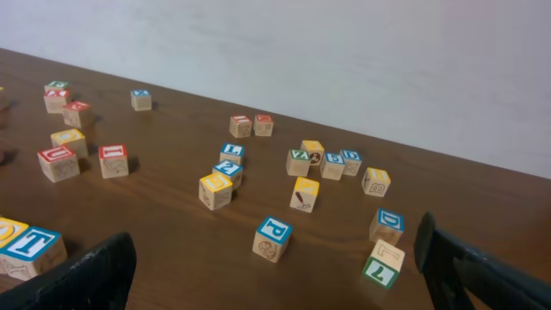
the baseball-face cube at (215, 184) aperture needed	3.9 centimeters
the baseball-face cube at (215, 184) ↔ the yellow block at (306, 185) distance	11.7 centimeters
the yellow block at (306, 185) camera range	36.4 centimeters
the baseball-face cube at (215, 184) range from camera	33.5 centimeters
